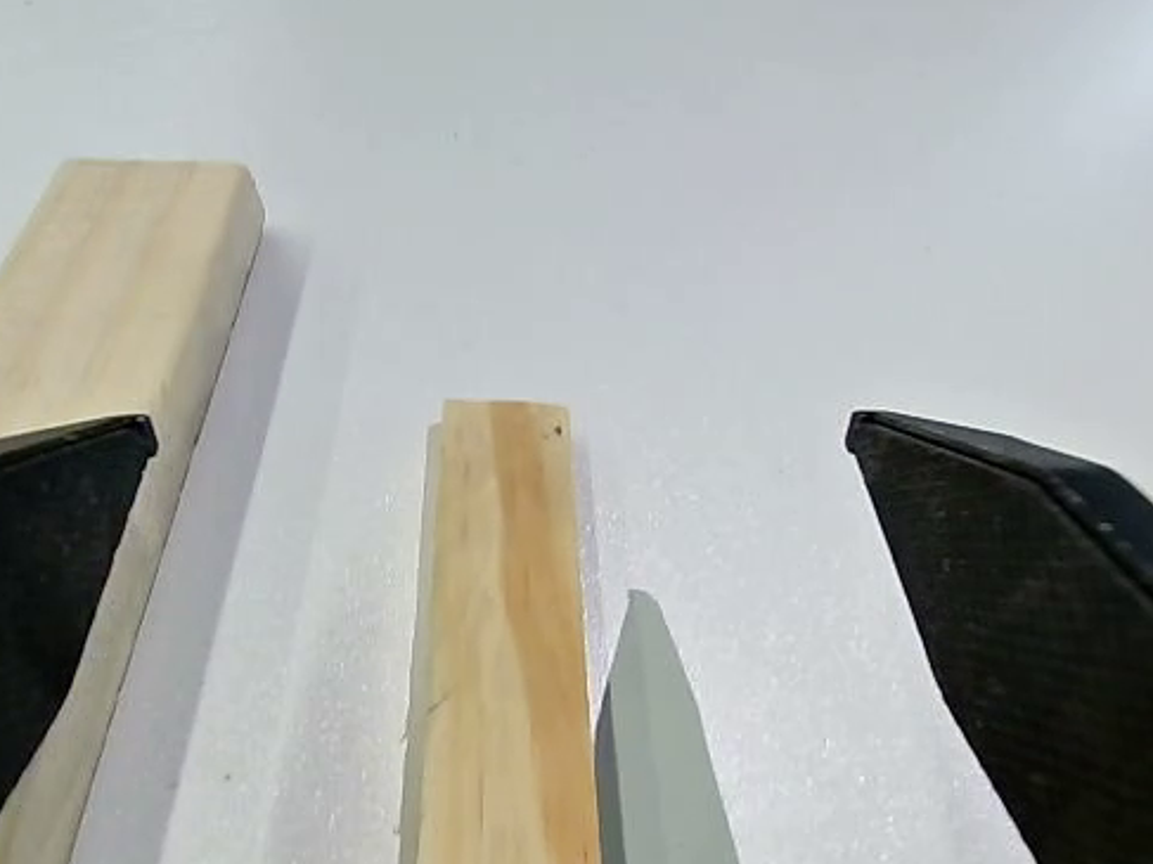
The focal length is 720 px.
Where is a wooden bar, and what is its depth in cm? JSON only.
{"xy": [507, 850], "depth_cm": 9.2}
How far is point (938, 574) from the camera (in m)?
0.080
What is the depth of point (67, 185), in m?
0.155
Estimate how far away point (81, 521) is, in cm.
8.4
